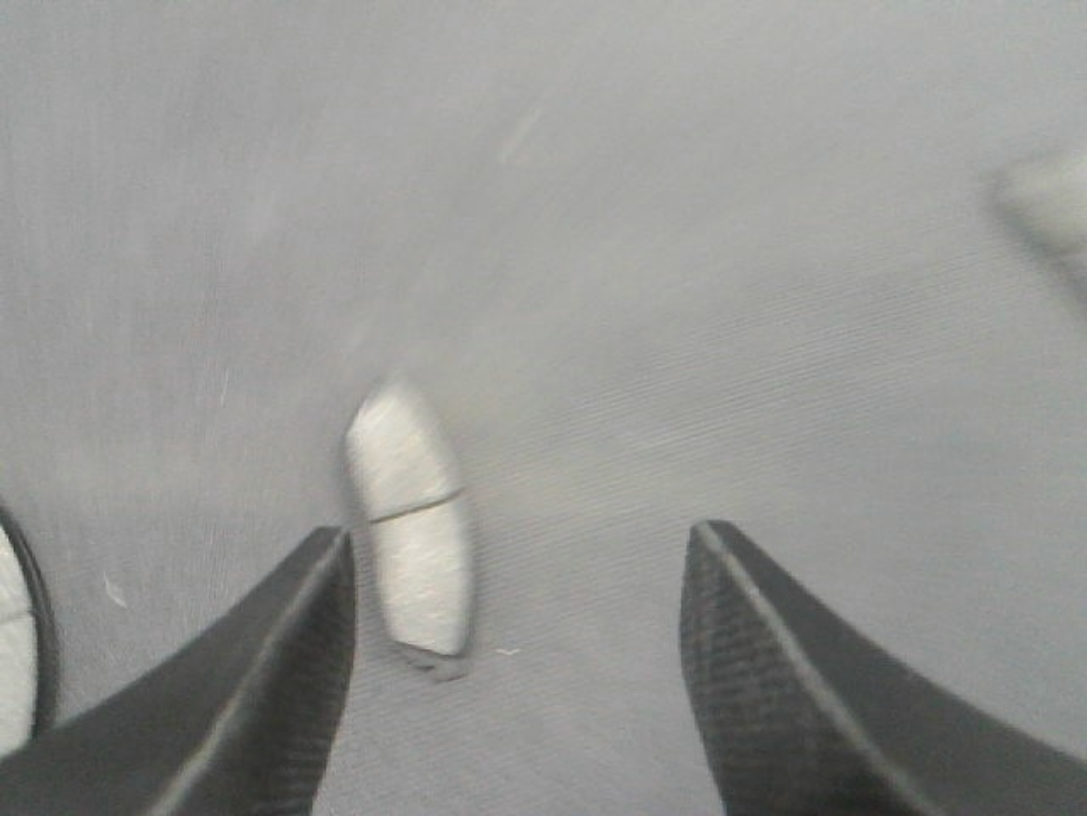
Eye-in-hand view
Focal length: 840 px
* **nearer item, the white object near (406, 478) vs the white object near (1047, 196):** The white object near (406, 478).
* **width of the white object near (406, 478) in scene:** 4.1 centimeters.
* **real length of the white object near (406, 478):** 11.6 centimeters.
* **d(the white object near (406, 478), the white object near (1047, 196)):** 35.8 centimeters.
